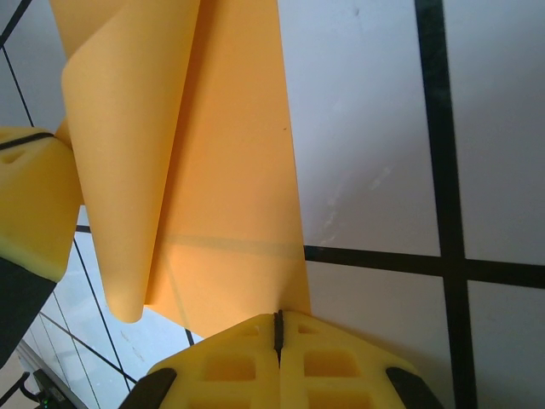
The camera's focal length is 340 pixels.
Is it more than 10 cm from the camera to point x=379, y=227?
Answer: no
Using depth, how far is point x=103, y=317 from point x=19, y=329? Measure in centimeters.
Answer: 11.5 cm
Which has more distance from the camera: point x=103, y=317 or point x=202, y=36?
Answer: point x=103, y=317
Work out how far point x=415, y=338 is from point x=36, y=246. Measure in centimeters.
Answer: 9.8 cm
